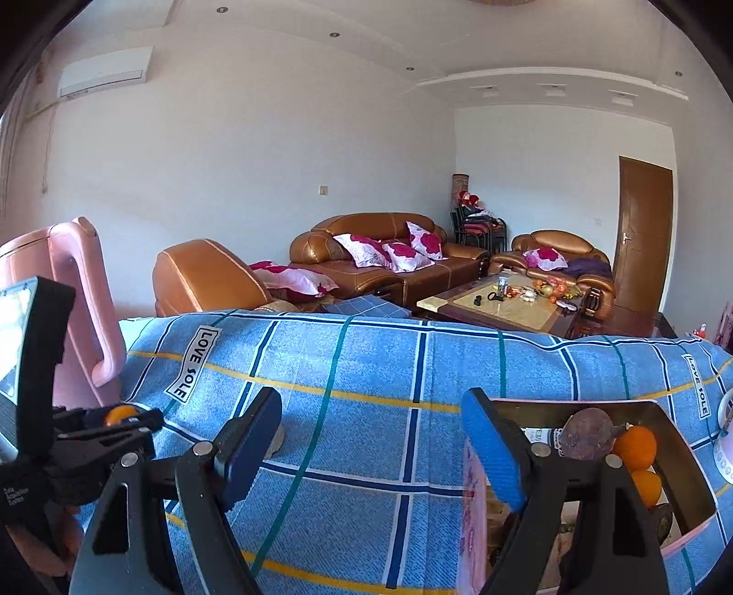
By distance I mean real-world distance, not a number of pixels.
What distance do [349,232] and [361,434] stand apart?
243.2 cm

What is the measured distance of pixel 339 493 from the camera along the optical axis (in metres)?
0.167

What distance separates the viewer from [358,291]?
1826 mm

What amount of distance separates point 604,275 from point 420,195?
8.331 feet

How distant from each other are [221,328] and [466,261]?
9.789 feet

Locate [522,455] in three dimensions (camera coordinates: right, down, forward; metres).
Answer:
(0.046, 0.043, 0.069)

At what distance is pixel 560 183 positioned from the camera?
9.700ft

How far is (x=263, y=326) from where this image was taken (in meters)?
0.293

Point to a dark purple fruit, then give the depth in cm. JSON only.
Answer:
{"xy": [589, 435], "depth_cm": 14.7}

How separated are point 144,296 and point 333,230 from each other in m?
1.692

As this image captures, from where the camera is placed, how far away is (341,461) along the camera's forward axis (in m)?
0.194

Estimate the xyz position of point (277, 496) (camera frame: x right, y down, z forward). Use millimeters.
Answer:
(-65, 128, 161)

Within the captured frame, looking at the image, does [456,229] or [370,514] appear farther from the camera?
[456,229]

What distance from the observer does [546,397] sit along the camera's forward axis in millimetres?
214

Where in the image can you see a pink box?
[687,462]

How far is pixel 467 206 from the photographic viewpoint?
3562 mm

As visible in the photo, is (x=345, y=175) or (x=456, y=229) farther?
(x=456, y=229)

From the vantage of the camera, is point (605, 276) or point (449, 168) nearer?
point (605, 276)

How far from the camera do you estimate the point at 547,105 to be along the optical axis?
8.619 feet
